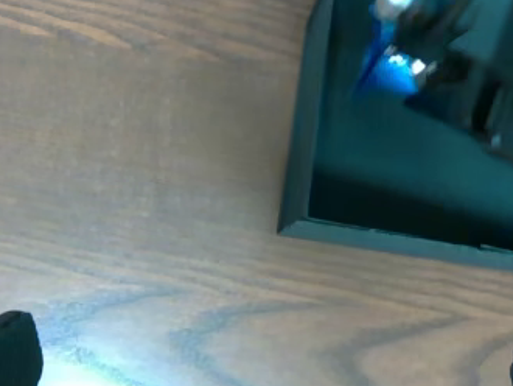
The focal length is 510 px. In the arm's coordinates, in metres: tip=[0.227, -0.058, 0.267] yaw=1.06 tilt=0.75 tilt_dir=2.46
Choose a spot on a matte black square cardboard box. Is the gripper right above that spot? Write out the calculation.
Matte black square cardboard box: pixel (398, 189)
Going straight down, the gripper lands at: (209, 314)
Error right in the picture: about 0.145 m
Error up in the picture: about 0.097 m
Picture right, in the arm's axes = (cos(yaw), sin(yaw)) = (cos(1.06), sin(1.06)) = (0.489, 0.872)
Picture up, in the arm's axes = (-sin(yaw), cos(yaw)) = (-0.872, 0.489)
Move = error right * picture right + error up * picture up = 0.145 * (0.489, 0.872) + 0.097 * (-0.872, 0.489) = (-0.014, 0.174) m
Target = tip + move = (0.227, -0.058) + (-0.014, 0.174) = (0.213, 0.116) m
Distance to move = sqrt((-0.014)^2 + 0.174^2) = 0.175 m
Lined up (within 0.02 m)? 0.175 >= 0.02, so no
